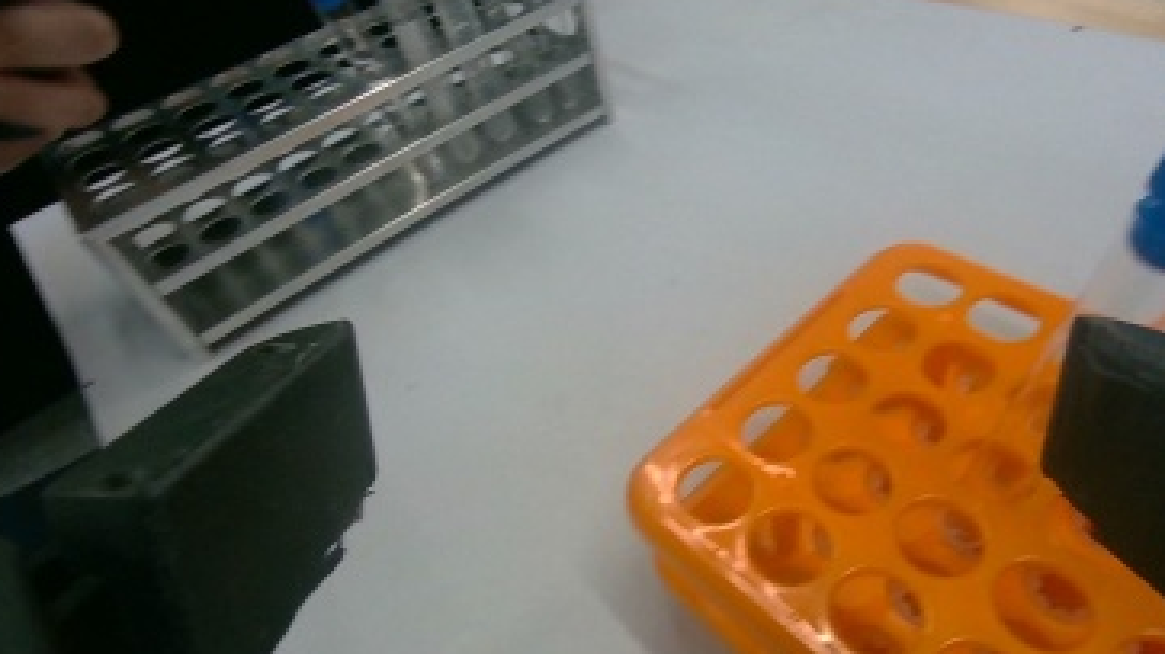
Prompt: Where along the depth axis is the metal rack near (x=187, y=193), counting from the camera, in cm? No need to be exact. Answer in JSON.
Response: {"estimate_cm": 27}

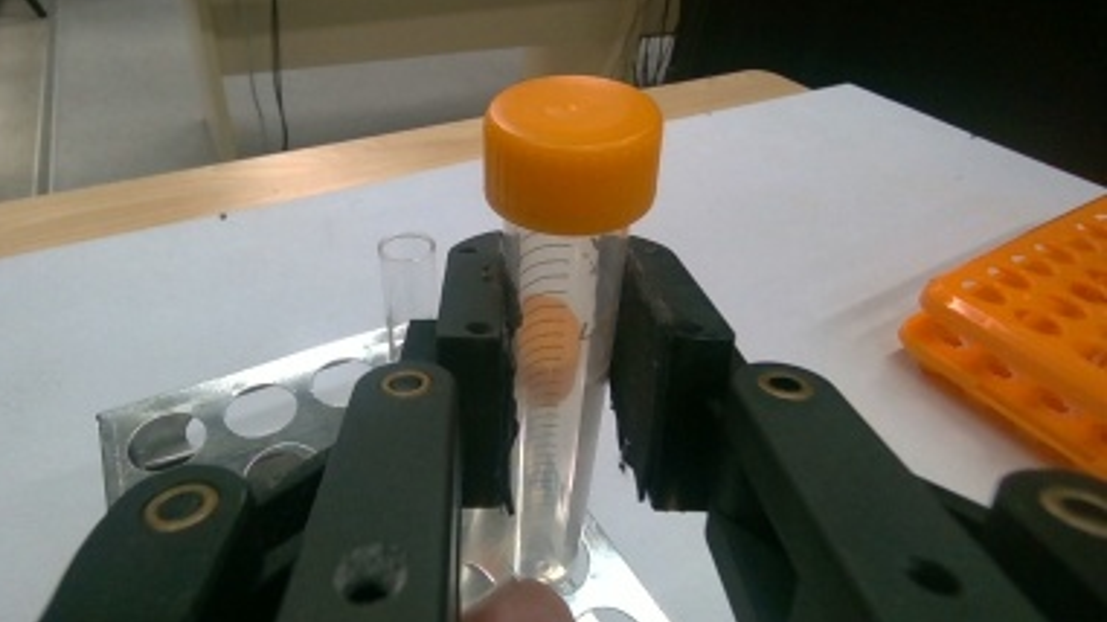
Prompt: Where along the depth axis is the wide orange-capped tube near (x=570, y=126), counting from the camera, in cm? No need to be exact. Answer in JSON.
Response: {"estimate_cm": 8}

